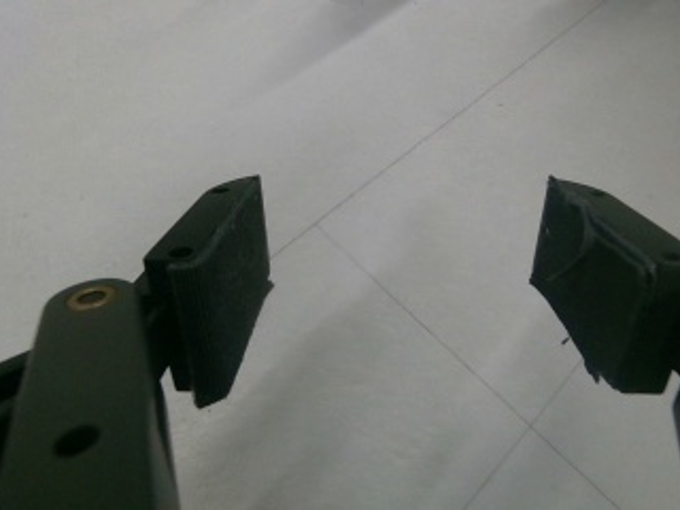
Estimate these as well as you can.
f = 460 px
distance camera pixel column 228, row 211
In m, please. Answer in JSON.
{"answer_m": 0.093}
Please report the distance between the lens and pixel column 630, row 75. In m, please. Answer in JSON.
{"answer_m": 0.193}
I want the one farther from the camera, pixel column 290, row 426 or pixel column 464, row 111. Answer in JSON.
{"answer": "pixel column 464, row 111"}
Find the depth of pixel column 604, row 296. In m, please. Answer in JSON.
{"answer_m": 0.083}
